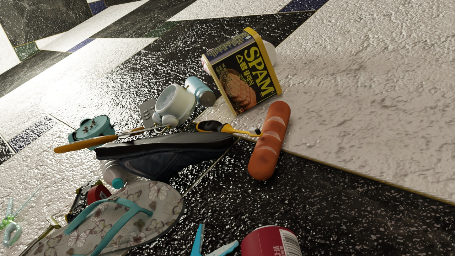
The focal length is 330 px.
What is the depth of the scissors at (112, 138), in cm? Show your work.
Edges: (53, 151), (170, 125)
Real size across the line of sight: about 23.5 cm
Apparent size = sqrt((170 - 53)^2 + (151 - 125)^2) = 120 px
Depth = focal length * real size / apparent size = 330 * 23.5 / 120 = 64.6 cm
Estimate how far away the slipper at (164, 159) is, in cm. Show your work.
Edges: (96, 158), (233, 138)
Real size across the line of sight: about 23.6 cm
Apparent size = sqrt((233 - 96)^2 + (158 - 138)^2) = 138 px
Depth = focal length * real size / apparent size = 330 * 23.6 / 138 = 56.4 cm
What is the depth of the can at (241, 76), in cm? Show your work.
Edges: (224, 42), (261, 102)
Real size across the line of sight: about 13.5 cm
Apparent size = sqrt((261 - 224)^2 + (102 - 42)^2) = 70 px
Depth = focal length * real size / apparent size = 330 * 13.5 / 70 = 63.6 cm
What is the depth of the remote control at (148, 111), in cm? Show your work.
Edges: (146, 100), (152, 126)
Real size across the line of sight: about 6.4 cm
Apparent size = sqrt((152 - 146)^2 + (126 - 100)^2) = 27 px
Depth = focal length * real size / apparent size = 330 * 6.4 / 27 = 78.2 cm
